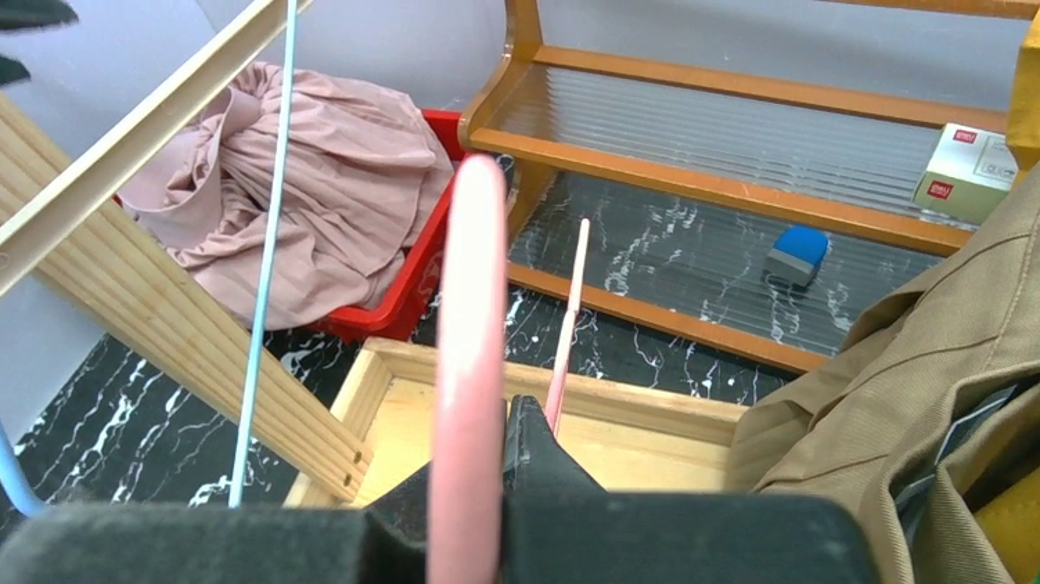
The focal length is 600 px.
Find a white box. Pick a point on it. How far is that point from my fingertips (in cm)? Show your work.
Where the fingertips would meet: at (507, 409), depth ~ 14.9 cm
White box: at (970, 166), depth ~ 38.5 cm
Forward = object depth - fingertip depth = 38.5 - 14.9 = 23.6 cm
Right of the fingertips ~ 28.7 cm
Down from the fingertips ~ -12.9 cm
Total distance = sqrt(forward**2 + right**2 + down**2) = sqrt(23.6**2 + 28.7**2 + (-12.9)**2) = 39.3 cm
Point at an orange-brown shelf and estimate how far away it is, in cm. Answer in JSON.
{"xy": [727, 140], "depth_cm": 50.3}
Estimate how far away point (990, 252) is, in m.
0.22
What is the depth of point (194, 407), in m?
0.62
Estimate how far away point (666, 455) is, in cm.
50.5
